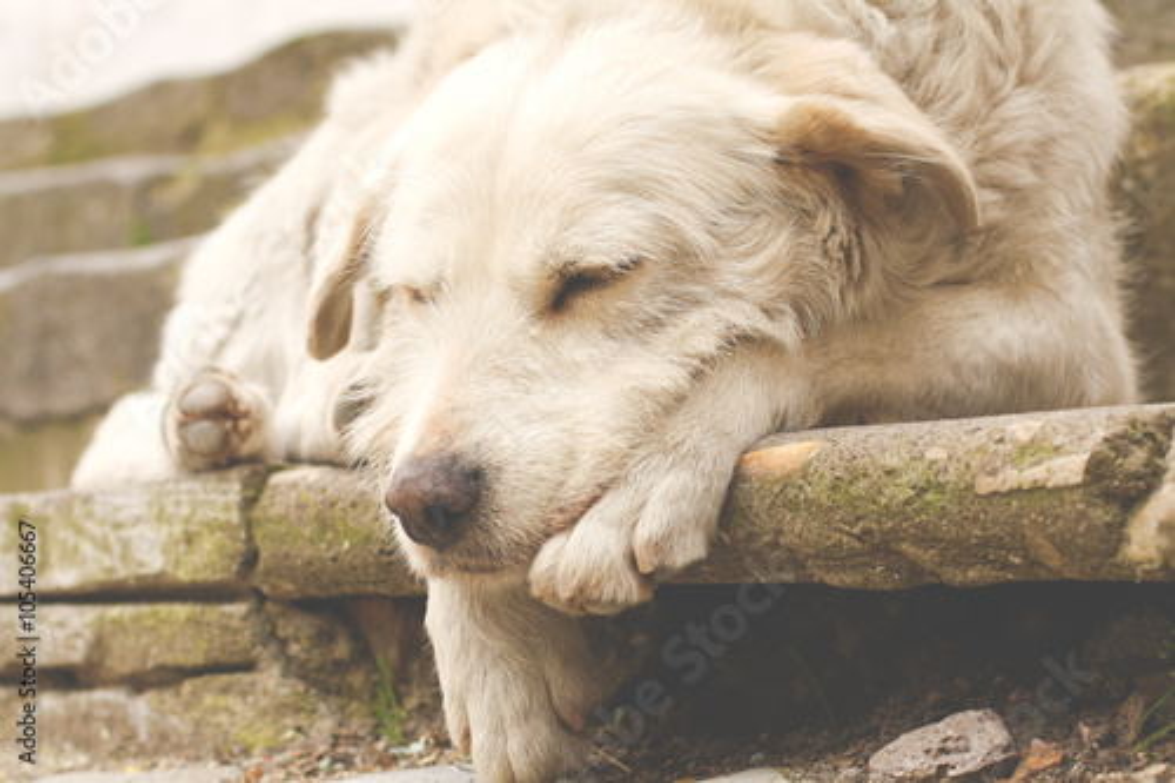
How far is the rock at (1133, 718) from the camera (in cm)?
175.4
